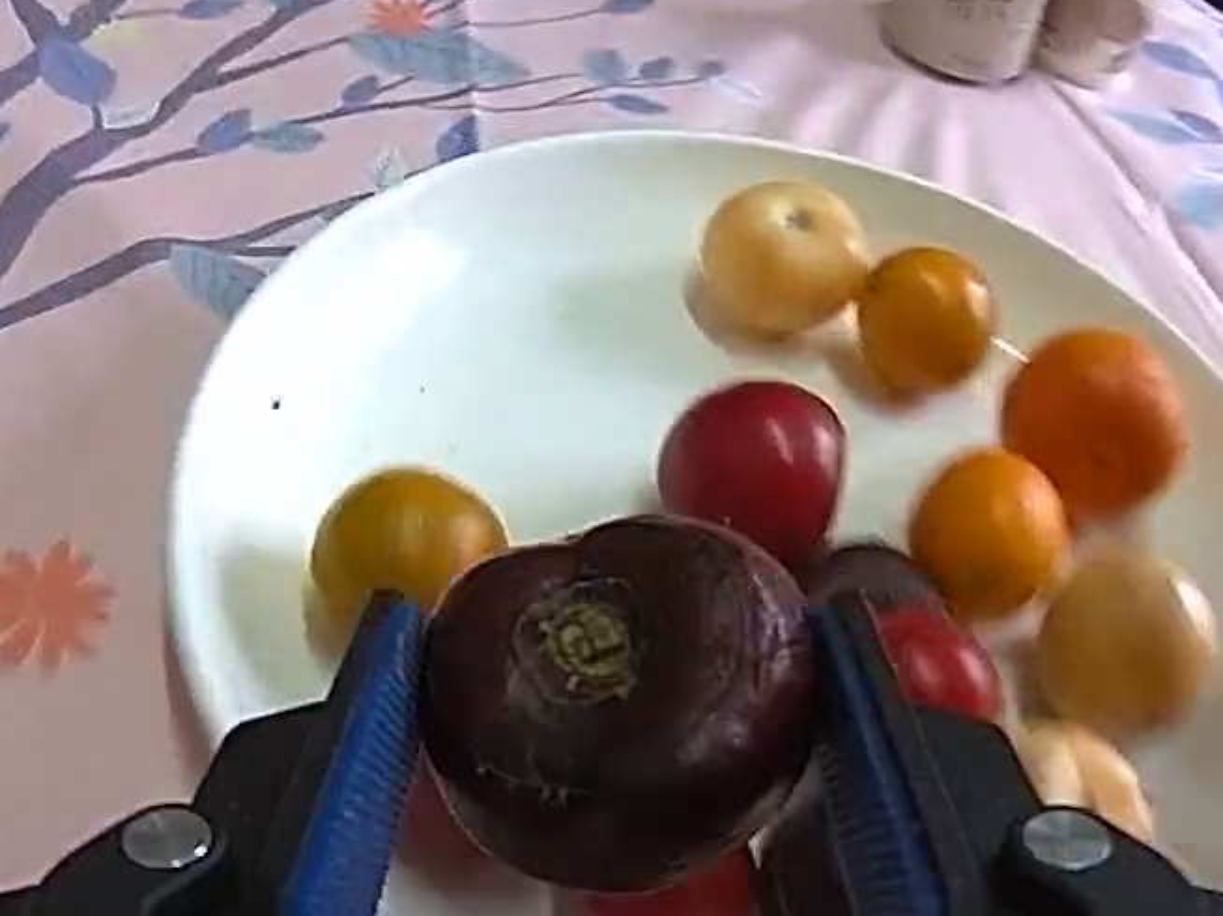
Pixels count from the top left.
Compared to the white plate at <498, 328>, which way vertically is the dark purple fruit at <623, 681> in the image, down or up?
down

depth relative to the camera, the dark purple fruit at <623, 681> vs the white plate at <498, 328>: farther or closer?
closer

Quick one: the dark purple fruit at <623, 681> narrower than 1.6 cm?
No.

